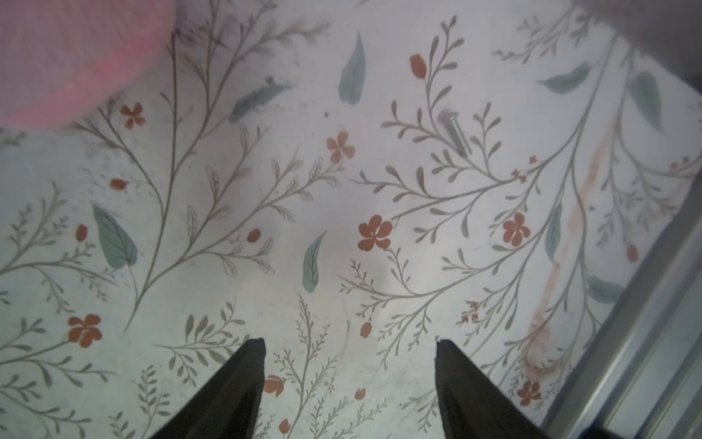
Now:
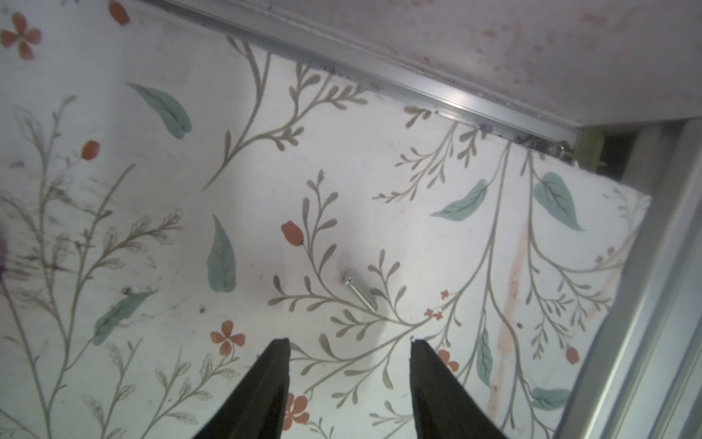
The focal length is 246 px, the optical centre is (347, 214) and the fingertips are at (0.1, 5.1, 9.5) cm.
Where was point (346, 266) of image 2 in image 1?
[455, 109]
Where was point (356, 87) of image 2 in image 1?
out of view
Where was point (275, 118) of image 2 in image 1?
out of view
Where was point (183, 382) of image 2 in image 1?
[292, 178]
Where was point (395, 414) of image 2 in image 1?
[464, 264]
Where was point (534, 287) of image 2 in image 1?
[611, 176]
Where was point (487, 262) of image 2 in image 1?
[575, 140]
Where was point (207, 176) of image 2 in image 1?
out of view
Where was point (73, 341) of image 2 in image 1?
[213, 113]
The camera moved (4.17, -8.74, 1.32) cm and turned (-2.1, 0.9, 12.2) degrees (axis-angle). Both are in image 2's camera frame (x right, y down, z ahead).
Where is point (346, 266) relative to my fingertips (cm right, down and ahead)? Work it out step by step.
Same point in image 1: (455, 109)
Lens distortion: small
Corrected for the turn = (455, 109) rotated by (2.1, -0.9, -12.2) degrees = (427, 78)
Disparity in y = 78 - 266 = -188 px
Pixels from centre = 78 - 214 = -136 px
Depth = (focal length × move down - pixels from centre × move ahead) / disparity = (246 × (-8.74) - (-136) × 1.32) / (-188) = (-2150.04 - (-179.52)) / (-188) = -1970.52 / (-188) = 10.5 cm
Right of the camera ≈ 0.0 cm
Down from the camera ≈ 2.0 cm
Offset = (right, down, depth) - fingertips = (0.0, 2.0, 10.5) - (0.1, 5.1, 9.5) = (-0.1, -3.1, 1.0) cm
Is that point where the fingertips would close? no
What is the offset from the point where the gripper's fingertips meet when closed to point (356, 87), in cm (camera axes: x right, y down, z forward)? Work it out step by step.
Same point in image 1: out of view, so can't triangulate
Depth ≈ 10.2 cm
Right of the camera ≈ 0.4 cm
Down from the camera ≈ -4.9 cm
Offset = (right, down, depth) - fingertips = (0.4, -4.9, 10.2) - (0.1, 5.1, 9.5) = (0.3, -10.0, 0.7) cm
Is that point where the fingertips would close? no
